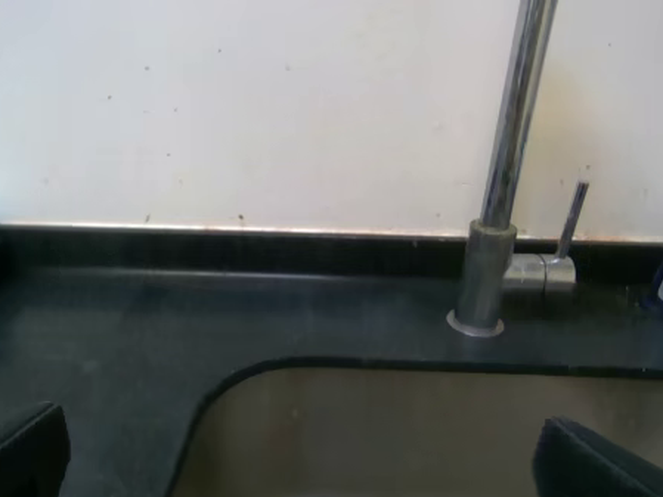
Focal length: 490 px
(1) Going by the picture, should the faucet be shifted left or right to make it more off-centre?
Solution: right
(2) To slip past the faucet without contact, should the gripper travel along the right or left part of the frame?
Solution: left
